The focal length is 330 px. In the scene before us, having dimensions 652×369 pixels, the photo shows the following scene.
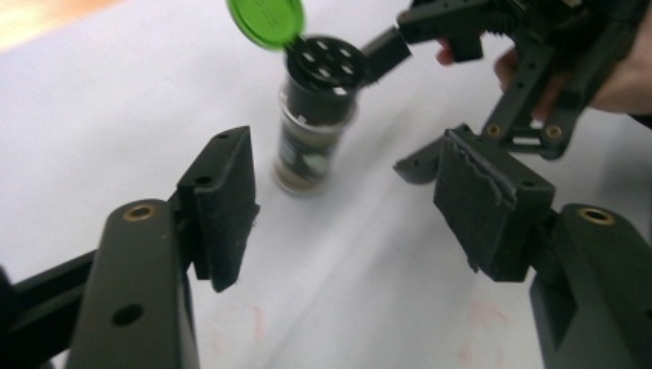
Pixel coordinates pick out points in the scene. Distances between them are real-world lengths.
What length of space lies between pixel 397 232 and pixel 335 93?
0.399 ft

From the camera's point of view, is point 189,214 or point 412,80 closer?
point 189,214

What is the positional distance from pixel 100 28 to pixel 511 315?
386mm

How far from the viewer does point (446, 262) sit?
0.230 meters

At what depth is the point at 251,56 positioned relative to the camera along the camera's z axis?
29.5 centimetres

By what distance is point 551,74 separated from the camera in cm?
14.9

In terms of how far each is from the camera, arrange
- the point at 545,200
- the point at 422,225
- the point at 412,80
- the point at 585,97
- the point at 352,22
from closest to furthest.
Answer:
1. the point at 545,200
2. the point at 585,97
3. the point at 422,225
4. the point at 412,80
5. the point at 352,22

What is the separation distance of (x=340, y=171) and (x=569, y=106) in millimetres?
146

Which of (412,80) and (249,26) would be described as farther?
(412,80)

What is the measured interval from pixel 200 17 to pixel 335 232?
238 millimetres

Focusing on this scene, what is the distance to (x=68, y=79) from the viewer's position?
0.248 metres

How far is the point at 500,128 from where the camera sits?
0.146m

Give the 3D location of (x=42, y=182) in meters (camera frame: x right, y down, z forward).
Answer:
(-0.176, -0.001, 0.206)

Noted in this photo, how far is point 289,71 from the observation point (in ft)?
0.501

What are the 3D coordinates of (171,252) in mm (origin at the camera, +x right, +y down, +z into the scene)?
(-29, 13, 64)

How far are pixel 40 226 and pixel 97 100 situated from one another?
0.327 ft

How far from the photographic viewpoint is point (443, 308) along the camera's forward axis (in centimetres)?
21.3

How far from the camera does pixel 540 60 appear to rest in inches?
5.75

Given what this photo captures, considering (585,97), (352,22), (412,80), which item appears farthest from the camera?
(352,22)

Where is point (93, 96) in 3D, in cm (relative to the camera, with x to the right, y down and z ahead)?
(-17.1, -6.5, 24.4)

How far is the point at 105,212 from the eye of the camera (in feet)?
0.670

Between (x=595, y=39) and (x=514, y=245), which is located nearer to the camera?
(x=514, y=245)

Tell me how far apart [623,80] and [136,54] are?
0.325m
